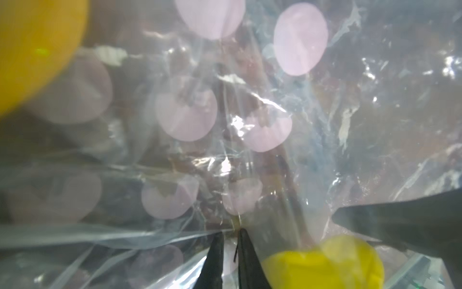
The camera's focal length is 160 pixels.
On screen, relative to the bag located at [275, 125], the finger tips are lower.
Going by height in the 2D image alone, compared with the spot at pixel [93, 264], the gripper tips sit higher.
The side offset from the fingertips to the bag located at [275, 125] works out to 27 mm right.
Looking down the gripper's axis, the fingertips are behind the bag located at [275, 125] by 30 mm.
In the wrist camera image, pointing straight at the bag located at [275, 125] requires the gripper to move up.
